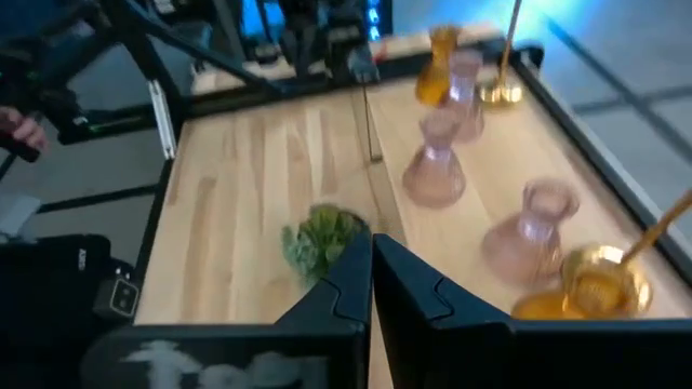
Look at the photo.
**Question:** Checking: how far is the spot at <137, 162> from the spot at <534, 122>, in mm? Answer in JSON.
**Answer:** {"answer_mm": 2065}

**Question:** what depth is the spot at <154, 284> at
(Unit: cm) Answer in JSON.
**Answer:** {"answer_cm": 53.2}

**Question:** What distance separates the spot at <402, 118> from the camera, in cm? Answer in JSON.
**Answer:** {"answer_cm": 47.2}

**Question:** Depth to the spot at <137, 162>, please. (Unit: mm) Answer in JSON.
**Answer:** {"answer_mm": 1956}

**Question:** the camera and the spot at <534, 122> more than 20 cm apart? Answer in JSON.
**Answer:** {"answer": true}

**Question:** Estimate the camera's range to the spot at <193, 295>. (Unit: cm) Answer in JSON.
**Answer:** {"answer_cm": 51.2}

